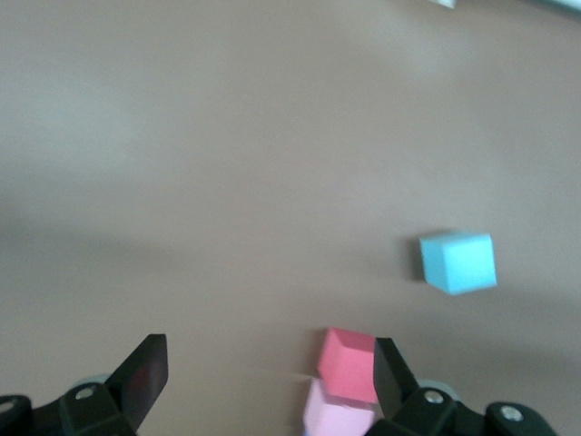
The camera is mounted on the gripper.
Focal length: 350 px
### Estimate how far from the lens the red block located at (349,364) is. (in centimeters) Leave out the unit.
39.3

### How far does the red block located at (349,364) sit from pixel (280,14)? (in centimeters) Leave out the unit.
41.3

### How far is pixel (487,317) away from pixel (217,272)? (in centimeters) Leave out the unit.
36.6

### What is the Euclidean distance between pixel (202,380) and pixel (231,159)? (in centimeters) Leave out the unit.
27.6

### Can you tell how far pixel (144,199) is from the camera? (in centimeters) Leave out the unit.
41.3

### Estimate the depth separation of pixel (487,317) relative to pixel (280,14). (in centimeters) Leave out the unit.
6.3

